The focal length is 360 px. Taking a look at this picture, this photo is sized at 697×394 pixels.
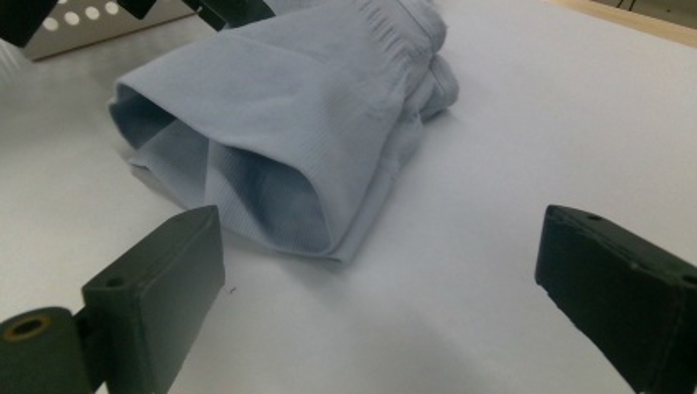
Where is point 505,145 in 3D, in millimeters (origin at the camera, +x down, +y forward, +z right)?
(-30, 210, 93)

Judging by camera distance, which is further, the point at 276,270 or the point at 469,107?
the point at 469,107

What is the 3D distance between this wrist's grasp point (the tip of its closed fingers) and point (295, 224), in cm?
5.5

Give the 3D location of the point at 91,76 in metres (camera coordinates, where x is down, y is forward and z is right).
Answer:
(-0.090, 0.264, -0.191)

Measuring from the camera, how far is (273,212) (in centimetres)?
15.1

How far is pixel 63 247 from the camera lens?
0.167 meters

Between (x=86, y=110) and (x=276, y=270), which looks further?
(x=86, y=110)

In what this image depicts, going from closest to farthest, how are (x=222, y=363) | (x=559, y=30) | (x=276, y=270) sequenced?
(x=222, y=363), (x=276, y=270), (x=559, y=30)

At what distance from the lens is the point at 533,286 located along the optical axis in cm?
15.1

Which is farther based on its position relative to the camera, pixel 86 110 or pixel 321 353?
pixel 86 110

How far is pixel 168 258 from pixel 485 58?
280 millimetres

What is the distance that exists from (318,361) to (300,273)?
0.038 m

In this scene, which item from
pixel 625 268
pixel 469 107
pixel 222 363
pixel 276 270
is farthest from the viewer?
pixel 469 107

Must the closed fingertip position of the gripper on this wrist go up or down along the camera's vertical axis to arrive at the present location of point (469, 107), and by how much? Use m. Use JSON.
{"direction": "up", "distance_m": 0.065}

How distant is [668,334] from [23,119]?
1.066ft

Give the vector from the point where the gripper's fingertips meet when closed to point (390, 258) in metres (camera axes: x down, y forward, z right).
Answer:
(0.022, 0.049, 0.010)

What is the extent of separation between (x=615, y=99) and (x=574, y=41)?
0.081 metres

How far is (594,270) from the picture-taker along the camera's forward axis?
76 mm

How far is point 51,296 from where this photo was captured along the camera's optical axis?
0.151 m

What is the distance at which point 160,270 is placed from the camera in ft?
0.208

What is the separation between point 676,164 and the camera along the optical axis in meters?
0.199

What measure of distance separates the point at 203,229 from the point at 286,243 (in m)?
0.080

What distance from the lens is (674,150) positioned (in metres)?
0.206

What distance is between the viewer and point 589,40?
0.294 metres

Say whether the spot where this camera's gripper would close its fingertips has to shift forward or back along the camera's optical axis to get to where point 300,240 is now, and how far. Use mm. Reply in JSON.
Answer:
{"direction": "forward", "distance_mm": 45}

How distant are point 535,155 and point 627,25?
25.1 centimetres

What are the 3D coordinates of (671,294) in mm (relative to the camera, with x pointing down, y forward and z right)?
(17, 60, 55)
